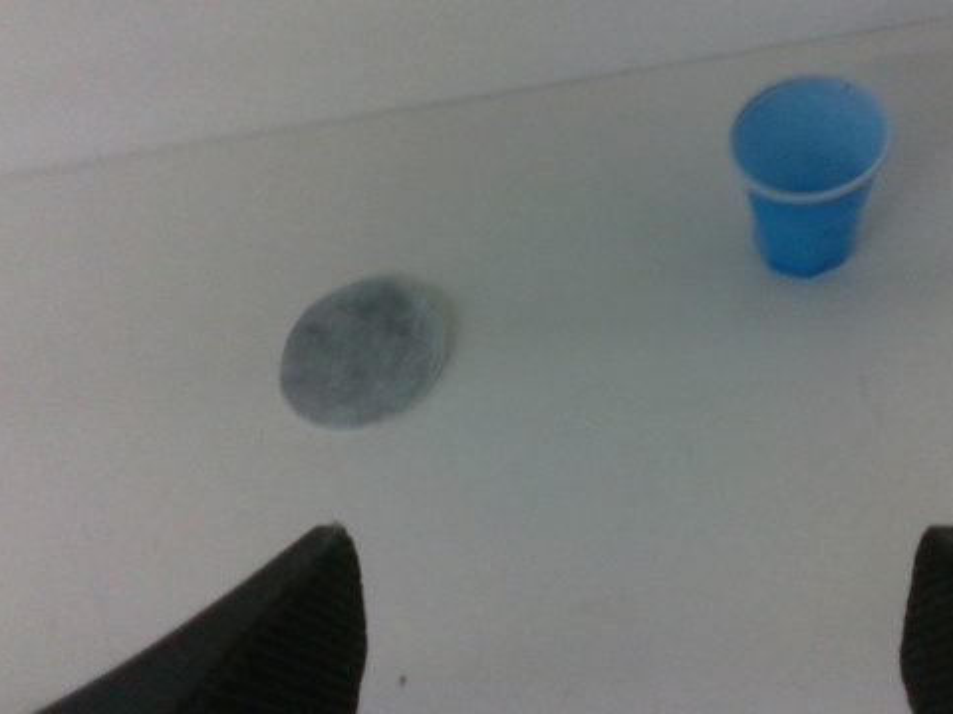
Input: How far is the cup displaced sideways from the gripper fingers in centimetres? Leave out the unit. Positive means right.
Output: 9.9
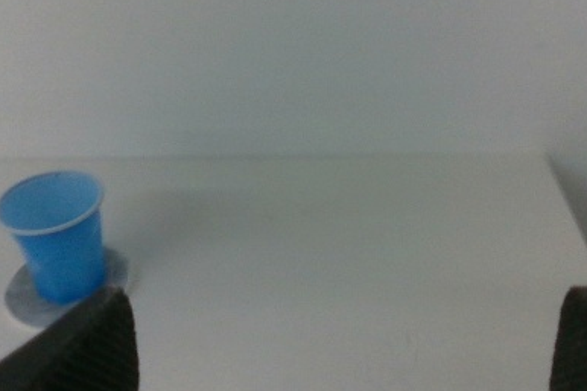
Input: How far is the cup displaced sideways from the gripper fingers in centimetres? Leave out the unit. Use signs: + is right.
Output: -19.3
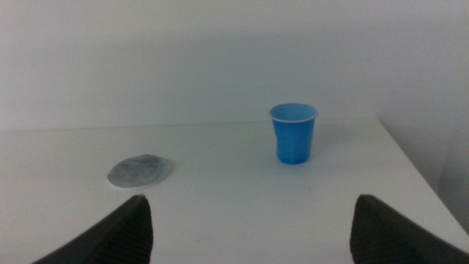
Input: How far is the cup displaced sideways from the gripper fingers in centimetres? Leave out the unit. Count right as positive.
Output: 7.1
